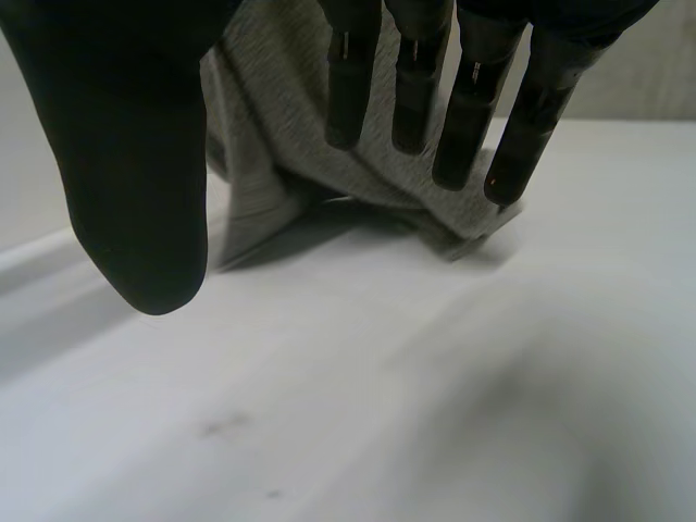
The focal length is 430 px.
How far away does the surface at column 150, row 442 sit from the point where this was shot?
246 millimeters
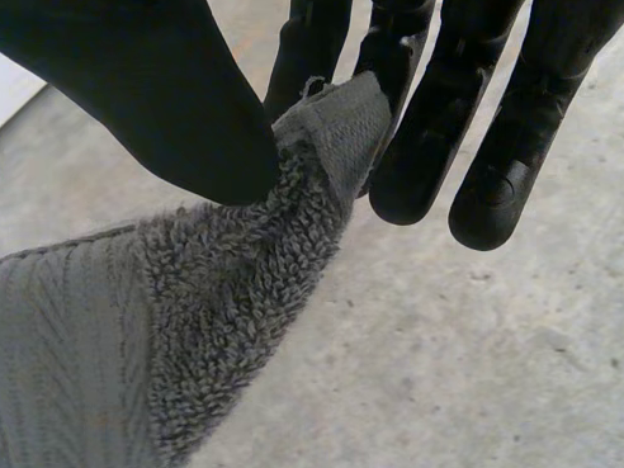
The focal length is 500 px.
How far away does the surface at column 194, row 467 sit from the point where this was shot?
661 millimeters
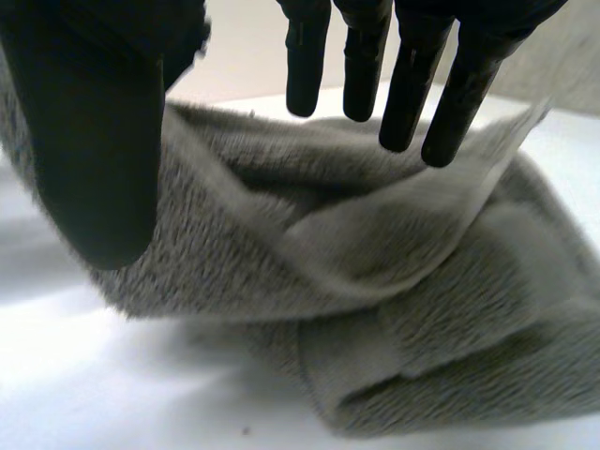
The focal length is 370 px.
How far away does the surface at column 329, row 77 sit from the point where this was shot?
773 millimeters
